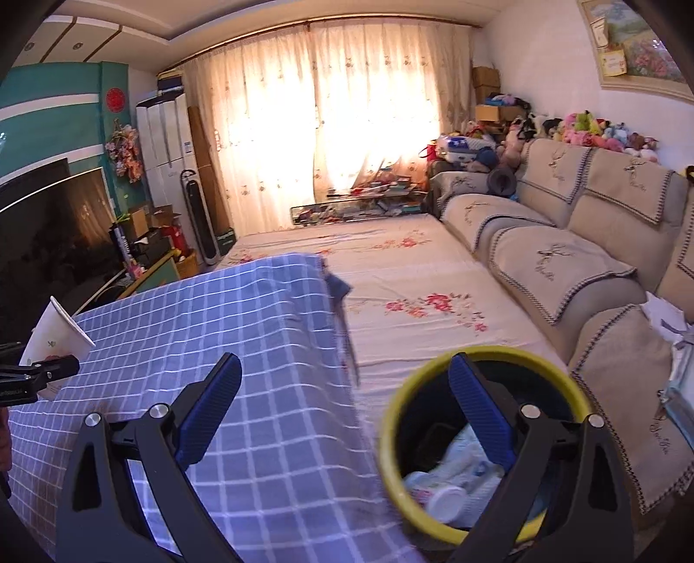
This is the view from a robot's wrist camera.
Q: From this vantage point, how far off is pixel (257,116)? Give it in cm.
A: 215.7 cm, roughly.
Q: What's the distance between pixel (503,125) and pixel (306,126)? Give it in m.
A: roughly 1.831 m
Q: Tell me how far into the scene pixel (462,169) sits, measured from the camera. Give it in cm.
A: Close to 183.6 cm.
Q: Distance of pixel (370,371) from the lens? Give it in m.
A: It's 0.861 m away.
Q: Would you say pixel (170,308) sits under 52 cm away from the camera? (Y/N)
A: Y
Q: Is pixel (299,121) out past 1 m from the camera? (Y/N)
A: Y
